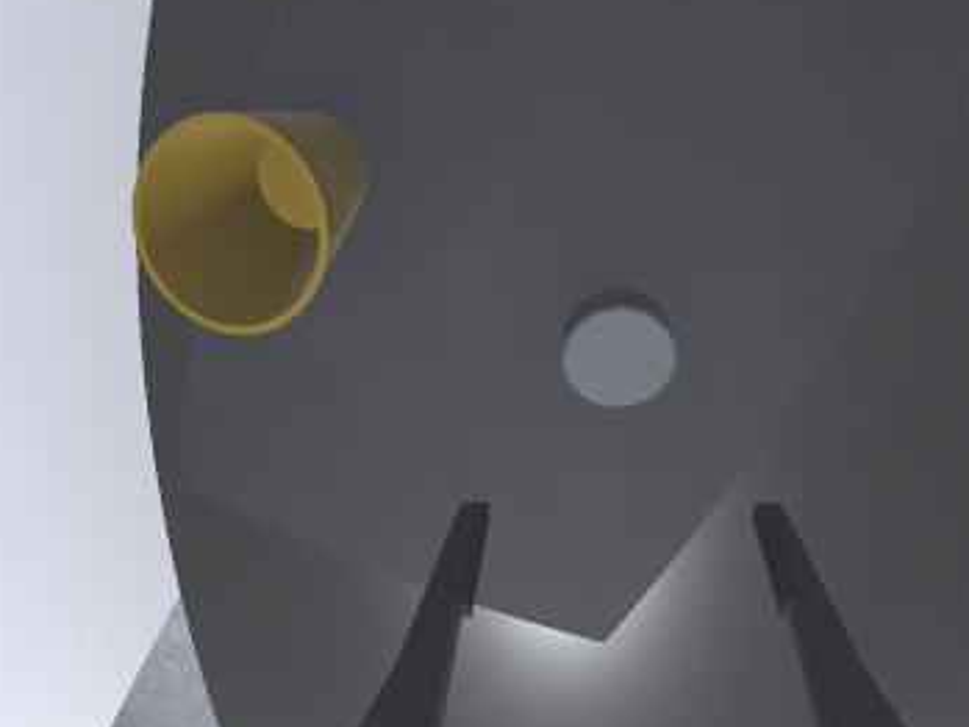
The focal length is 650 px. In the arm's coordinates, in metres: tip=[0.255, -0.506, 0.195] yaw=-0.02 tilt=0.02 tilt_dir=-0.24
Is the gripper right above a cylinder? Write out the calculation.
Cylinder: at (617, 348)
Where the gripper would land: (606, 338)
Gap right in the image ≈ 0.004 m
Gap up in the image ≈ -0.004 m
Image right, in the arm's axes = (cos(yaw), sin(yaw)) = (cos(-0.02), sin(-0.02)) = (1.000, -0.020)
Image up, in the arm's axes = (-sin(yaw), cos(yaw)) = (0.020, 1.000)
Move = gap right * image right + gap up * image up = 0.004 * (1.000, -0.020) + (-0.004) * (0.020, 1.000) = (0.004, -0.004) m
Goal = tip + move = (0.255, -0.506) + (0.004, -0.004) = (0.259, -0.510) m
Distance to move = sqrt(0.004^2 + (-0.004)^2) = 0.006 m
Lined up (within 0.02 m)? 0.006 < 0.02, so yes
